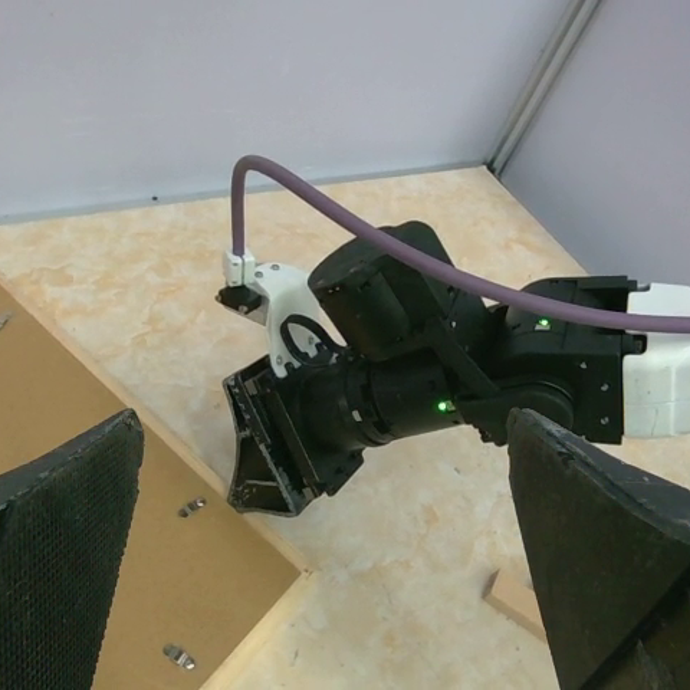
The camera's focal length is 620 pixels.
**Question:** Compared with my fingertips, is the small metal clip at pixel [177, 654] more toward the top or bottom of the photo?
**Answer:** bottom

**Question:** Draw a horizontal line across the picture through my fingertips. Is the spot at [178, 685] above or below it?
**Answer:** below

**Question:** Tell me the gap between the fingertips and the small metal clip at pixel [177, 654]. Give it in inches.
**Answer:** about 12.7 in

